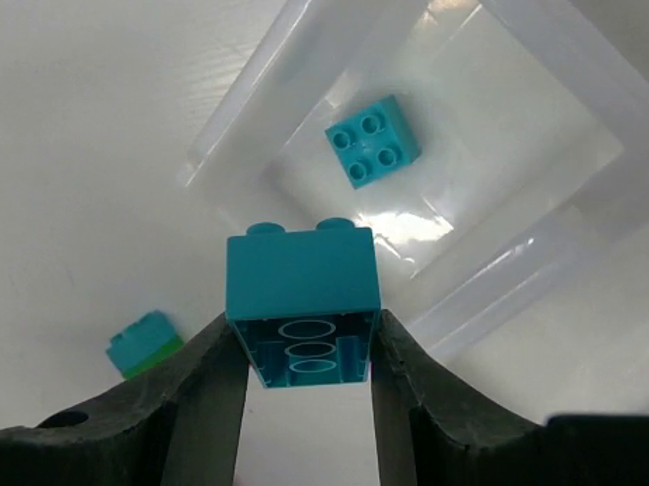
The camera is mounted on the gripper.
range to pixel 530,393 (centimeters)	28
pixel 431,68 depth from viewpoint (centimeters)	25
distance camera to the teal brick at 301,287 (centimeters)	11
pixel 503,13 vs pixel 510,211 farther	pixel 510,211
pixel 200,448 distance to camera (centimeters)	9
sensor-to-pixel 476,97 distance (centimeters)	24
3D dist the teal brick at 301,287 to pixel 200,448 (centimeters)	4
